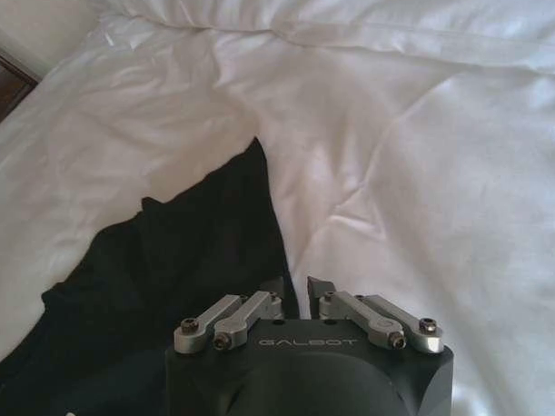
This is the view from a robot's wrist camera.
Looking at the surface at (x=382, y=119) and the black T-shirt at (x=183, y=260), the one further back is the black T-shirt at (x=183, y=260).
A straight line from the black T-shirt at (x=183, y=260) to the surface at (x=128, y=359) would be 0.103 m long.
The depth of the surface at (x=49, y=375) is 0.384 m.
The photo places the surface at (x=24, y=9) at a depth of 2.646 m.
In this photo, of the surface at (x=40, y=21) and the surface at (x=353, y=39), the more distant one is the surface at (x=40, y=21).
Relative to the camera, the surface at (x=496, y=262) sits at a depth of 0.188 m.
